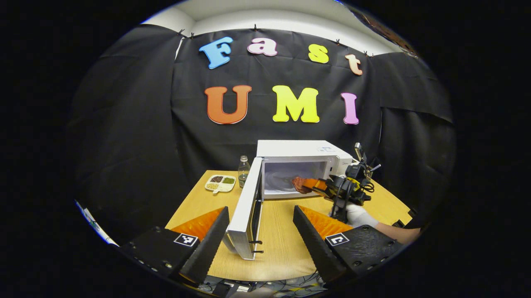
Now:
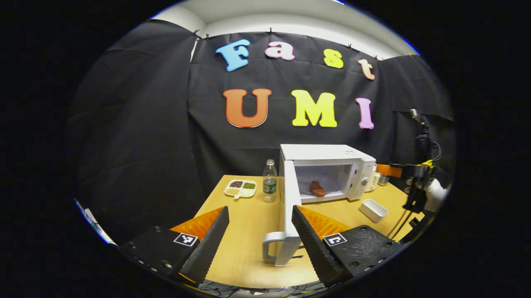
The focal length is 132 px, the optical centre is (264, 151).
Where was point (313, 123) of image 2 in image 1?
[295, 119]
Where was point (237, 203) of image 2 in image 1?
[216, 198]
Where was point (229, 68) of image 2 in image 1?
[210, 66]
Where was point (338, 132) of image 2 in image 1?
[321, 127]
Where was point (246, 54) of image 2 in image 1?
[228, 51]
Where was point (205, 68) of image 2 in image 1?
[188, 67]
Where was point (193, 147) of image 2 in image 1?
[178, 144]
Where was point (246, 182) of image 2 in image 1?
[226, 177]
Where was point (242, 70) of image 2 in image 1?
[224, 68]
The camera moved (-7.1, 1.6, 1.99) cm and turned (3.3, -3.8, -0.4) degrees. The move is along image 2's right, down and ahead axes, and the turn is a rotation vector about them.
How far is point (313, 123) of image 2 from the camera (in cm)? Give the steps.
In image 1: (295, 119)
Lens distortion: too large to triangulate
Depth ≈ 83.2 cm
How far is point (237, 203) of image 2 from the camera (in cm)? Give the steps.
In image 1: (216, 198)
Lens distortion: too large to triangulate
Depth ≈ 51.3 cm
